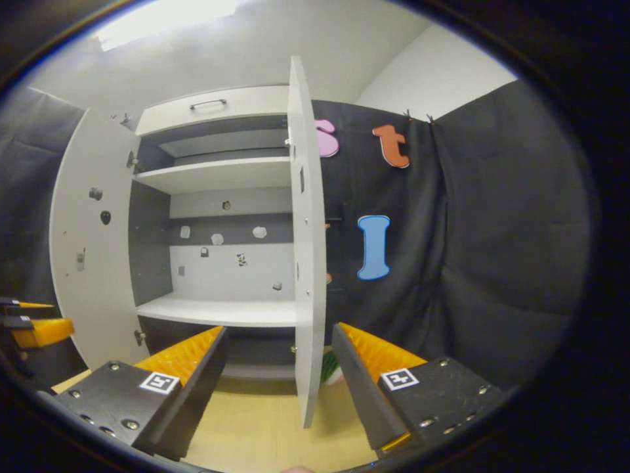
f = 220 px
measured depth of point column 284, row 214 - 74.6 cm
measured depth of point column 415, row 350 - 94.3 cm
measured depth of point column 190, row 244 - 68.5 cm
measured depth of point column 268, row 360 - 59.0 cm
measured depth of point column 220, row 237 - 70.8 cm
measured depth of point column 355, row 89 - 180.3 cm
